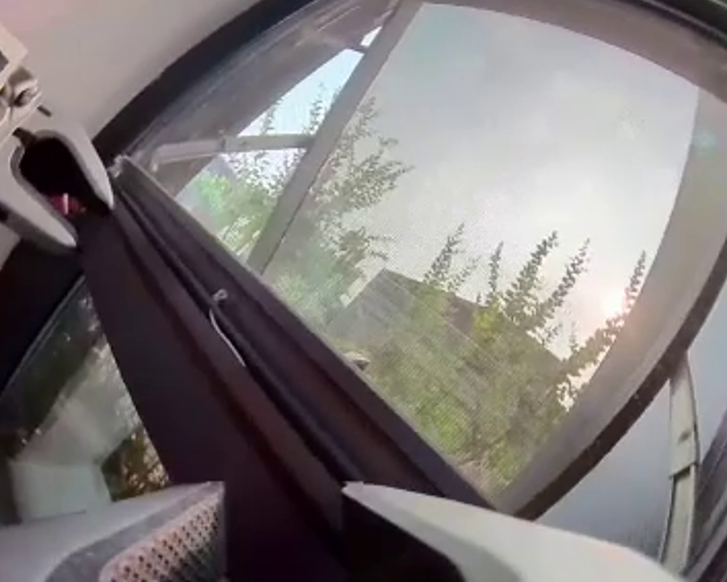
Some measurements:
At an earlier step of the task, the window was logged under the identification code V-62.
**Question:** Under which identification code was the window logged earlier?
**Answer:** V-62

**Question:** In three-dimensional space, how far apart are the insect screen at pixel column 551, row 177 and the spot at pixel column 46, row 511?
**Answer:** 1172 mm

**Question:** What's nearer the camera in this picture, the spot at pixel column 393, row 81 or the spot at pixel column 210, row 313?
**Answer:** The spot at pixel column 210, row 313

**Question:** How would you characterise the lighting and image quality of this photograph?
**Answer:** The sky is bright and hazy, the interior is dim, and the image is somewhat soft.

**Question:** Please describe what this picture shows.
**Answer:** A wide-angle view from a gripper-mounted camera shows a dark-framed window with a mesh screen, beyond which there are leafy branches, a dark roof and a pale sky, while light-coloured gripper parts appear at the edges.

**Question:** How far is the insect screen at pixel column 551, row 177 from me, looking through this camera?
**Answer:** 465 mm

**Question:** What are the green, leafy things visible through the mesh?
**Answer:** Branches of trees or shrubs

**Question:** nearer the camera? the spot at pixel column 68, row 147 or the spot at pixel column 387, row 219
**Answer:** The spot at pixel column 68, row 147

